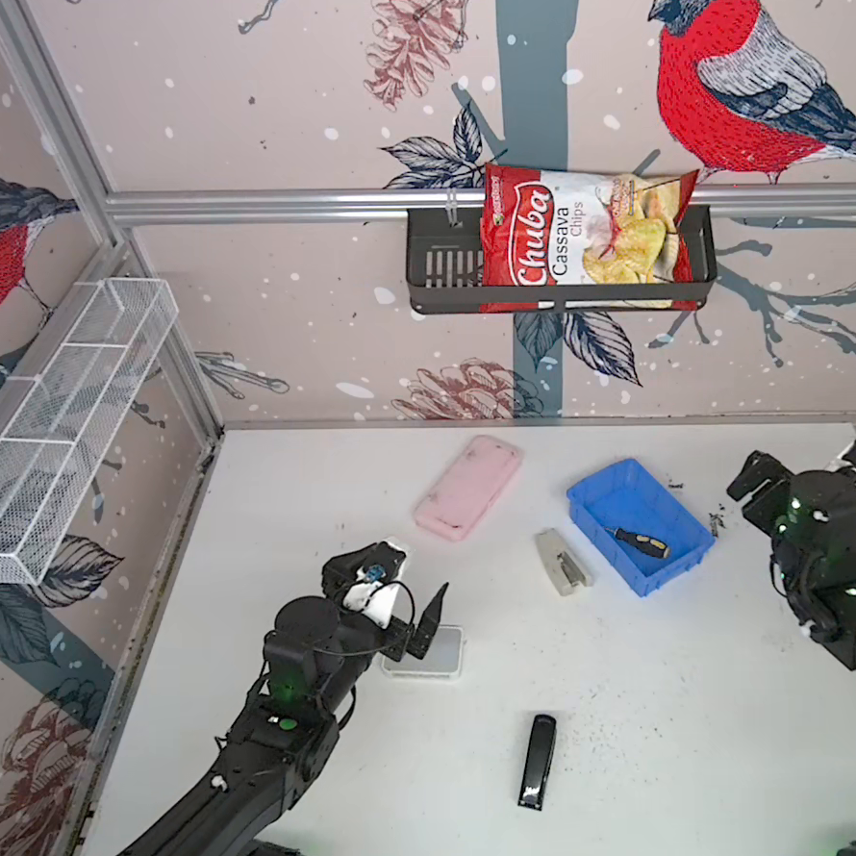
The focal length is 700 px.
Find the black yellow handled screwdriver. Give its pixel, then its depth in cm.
(654, 546), 103.6 cm
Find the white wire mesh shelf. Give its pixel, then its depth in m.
(18, 505), 0.725 m
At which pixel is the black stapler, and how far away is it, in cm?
(533, 789), 80.8 cm
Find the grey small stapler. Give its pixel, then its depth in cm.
(566, 573), 100.2 cm
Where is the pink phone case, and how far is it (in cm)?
(452, 505), 109.9 cm
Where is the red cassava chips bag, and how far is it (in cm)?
(543, 226), 89.1 cm
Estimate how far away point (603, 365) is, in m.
1.201
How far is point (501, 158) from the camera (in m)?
0.940
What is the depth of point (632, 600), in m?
1.014
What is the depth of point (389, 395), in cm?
123.8
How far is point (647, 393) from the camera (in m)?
1.242
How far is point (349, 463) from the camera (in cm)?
120.0
